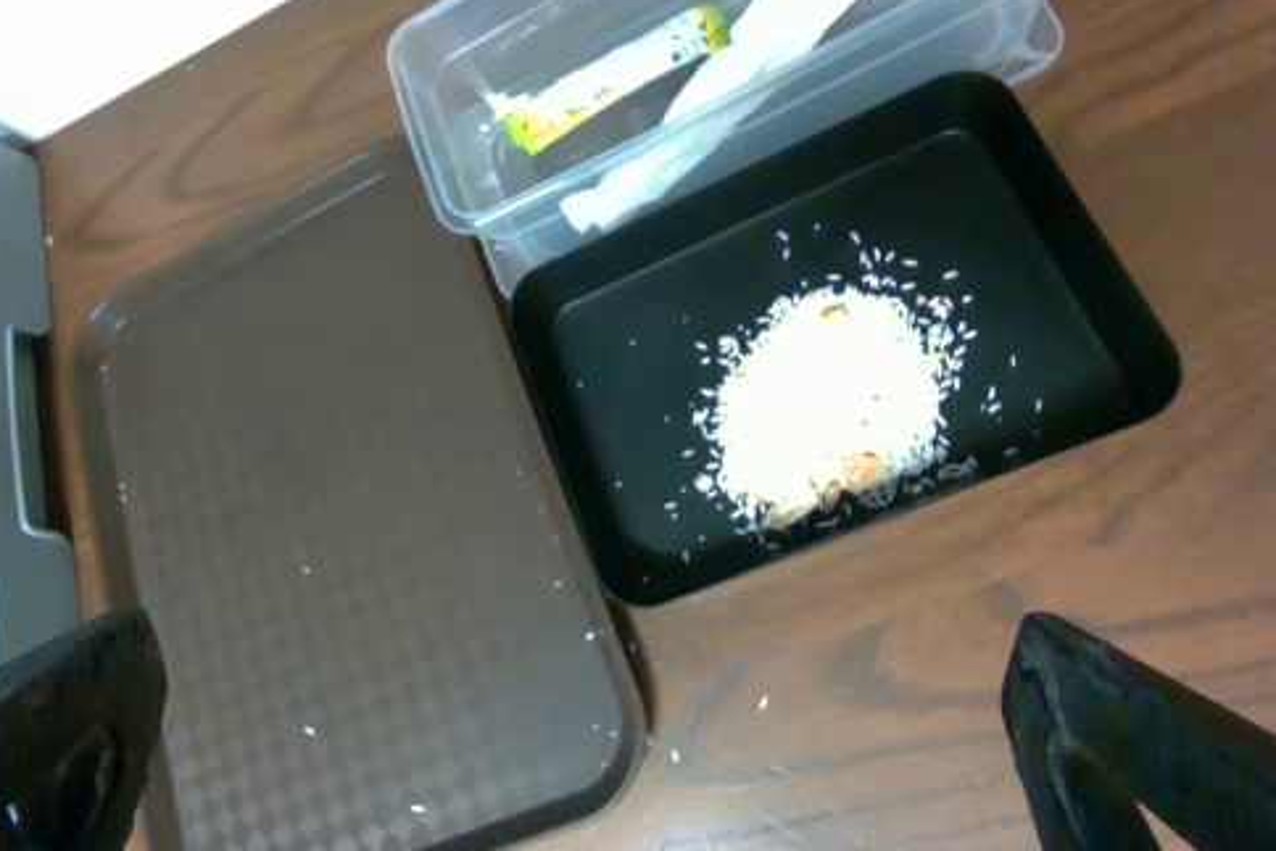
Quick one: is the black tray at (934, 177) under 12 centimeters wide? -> no
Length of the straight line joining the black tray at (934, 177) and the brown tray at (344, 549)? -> 38.4 centimeters
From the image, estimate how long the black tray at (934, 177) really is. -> 28.1 centimeters
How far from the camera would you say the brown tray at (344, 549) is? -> 49.7 centimeters
